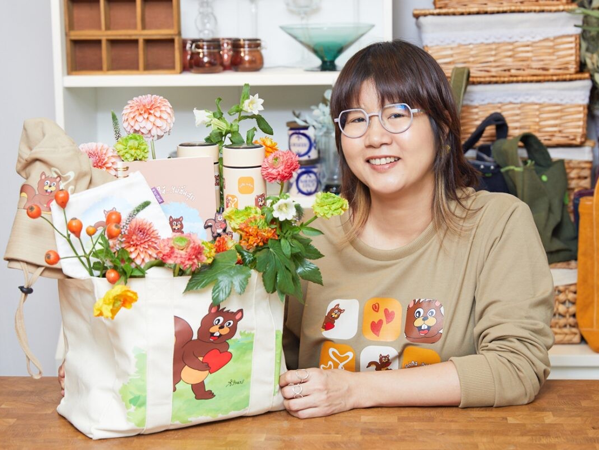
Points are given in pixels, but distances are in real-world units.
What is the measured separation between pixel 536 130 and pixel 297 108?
0.78 m

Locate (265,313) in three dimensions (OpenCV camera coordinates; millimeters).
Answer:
(-48, 127, 1056)

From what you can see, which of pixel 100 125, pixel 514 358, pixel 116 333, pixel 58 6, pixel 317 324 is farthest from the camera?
pixel 100 125

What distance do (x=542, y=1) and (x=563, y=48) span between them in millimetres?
152

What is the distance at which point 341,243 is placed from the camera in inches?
58.8

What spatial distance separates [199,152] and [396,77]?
43 centimetres

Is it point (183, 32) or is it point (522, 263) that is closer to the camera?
point (522, 263)

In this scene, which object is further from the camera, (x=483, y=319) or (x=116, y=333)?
(x=483, y=319)

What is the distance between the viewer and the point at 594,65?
7.32 feet

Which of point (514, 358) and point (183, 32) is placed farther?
point (183, 32)

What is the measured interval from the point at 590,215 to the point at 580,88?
16.2 inches

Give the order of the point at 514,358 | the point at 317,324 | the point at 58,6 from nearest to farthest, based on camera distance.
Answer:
the point at 514,358 → the point at 317,324 → the point at 58,6

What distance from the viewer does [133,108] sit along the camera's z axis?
1.13 meters

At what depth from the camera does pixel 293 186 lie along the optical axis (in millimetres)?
2236

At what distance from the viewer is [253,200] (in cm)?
111

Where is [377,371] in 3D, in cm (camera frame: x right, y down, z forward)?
(13, 24, 119)

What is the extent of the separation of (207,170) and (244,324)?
0.24m

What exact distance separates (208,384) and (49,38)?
190cm

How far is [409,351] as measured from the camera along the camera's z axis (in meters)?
1.35

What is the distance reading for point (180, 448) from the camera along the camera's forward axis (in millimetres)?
1004

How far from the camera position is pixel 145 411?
1006mm

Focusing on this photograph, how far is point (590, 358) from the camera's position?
2087 mm

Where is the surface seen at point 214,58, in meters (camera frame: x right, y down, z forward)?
(-0.25, -0.49, 2.16)
